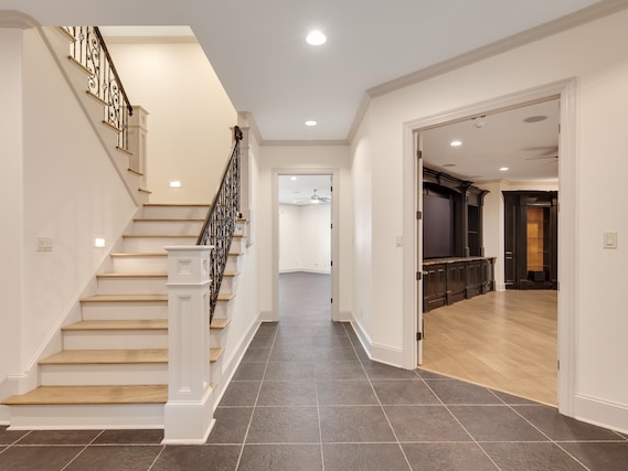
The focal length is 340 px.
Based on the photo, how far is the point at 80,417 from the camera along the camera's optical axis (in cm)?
232

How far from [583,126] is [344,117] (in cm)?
261

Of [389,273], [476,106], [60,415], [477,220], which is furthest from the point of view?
[477,220]

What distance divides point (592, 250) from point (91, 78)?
472 centimetres

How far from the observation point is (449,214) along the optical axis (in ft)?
26.2

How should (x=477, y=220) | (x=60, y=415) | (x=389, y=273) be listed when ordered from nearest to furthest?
(x=60, y=415) → (x=389, y=273) → (x=477, y=220)

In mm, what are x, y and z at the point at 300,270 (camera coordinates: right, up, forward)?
(-589, -1539, 14662)

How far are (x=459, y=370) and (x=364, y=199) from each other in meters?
2.15

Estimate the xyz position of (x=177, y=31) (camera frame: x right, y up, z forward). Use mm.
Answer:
(-2212, 3294, 5394)

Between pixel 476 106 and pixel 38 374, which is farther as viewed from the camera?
pixel 476 106

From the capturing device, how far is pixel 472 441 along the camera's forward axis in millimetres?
2217

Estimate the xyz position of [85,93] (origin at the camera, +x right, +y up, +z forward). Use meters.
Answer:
(-2.16, 1.34, 3.13)

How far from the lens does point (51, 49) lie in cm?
269

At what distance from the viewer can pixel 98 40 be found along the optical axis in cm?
377

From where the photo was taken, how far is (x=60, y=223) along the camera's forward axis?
2.79 m

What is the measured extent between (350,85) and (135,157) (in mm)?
3082

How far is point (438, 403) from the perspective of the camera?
108 inches

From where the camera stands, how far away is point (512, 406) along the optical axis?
8.83 ft

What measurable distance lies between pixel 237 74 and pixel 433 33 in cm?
181

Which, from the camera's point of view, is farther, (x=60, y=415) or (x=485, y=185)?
(x=485, y=185)

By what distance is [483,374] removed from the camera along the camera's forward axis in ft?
10.9

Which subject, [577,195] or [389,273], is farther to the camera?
[389,273]

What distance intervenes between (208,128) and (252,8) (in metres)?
3.39
